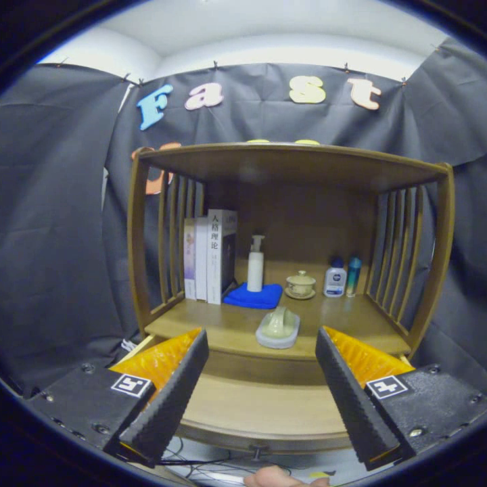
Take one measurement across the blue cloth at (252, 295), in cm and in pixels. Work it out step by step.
Actual size ≈ 14.2 cm
Edge pixels: (227, 294), (280, 297)
Size in the image = √((280 - 227)² + (297 - 294)²) = 53 px
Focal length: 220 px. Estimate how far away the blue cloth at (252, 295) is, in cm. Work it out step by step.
Depth = focal length · actual size / size in the image = 220 · 14.2 / 53 = 58.9 cm
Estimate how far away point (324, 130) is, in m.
0.89
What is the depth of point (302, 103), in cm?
87.9
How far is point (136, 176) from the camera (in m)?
0.32
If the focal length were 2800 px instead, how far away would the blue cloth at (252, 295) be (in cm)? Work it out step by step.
Depth = focal length · actual size / size in the image = 2800 · 14.2 / 53 = 750.2 cm
